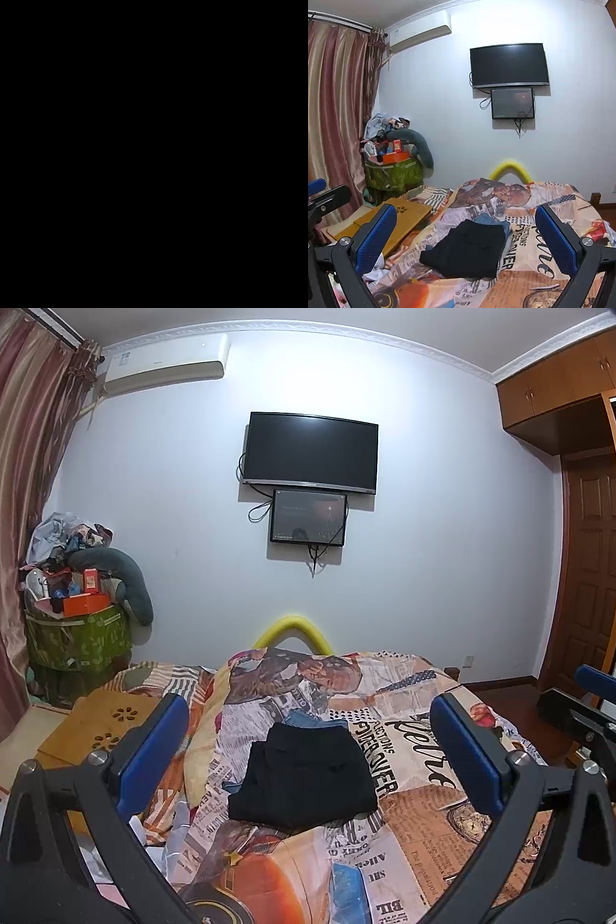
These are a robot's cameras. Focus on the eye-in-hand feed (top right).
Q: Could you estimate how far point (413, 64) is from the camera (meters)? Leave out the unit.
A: 1.75
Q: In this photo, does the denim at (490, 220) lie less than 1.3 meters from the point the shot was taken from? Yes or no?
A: Yes.
